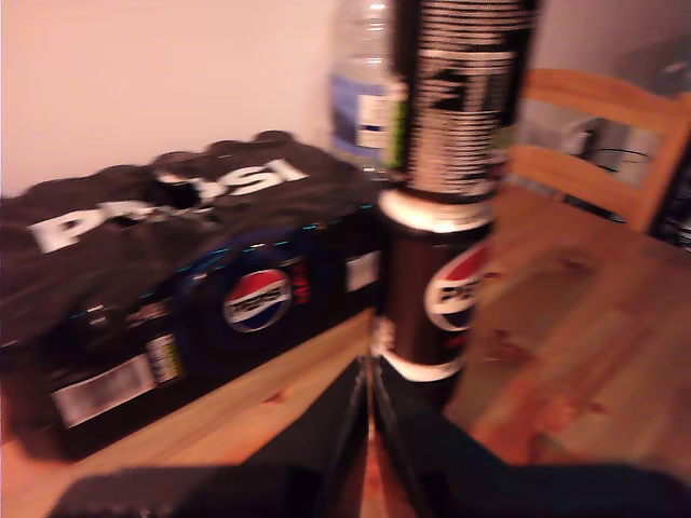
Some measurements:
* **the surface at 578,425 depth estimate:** 413 millimeters
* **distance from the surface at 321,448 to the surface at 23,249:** 404 millimeters
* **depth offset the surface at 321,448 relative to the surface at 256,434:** -310 millimeters
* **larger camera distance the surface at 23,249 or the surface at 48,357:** The surface at 23,249
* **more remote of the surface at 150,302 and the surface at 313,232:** The surface at 313,232
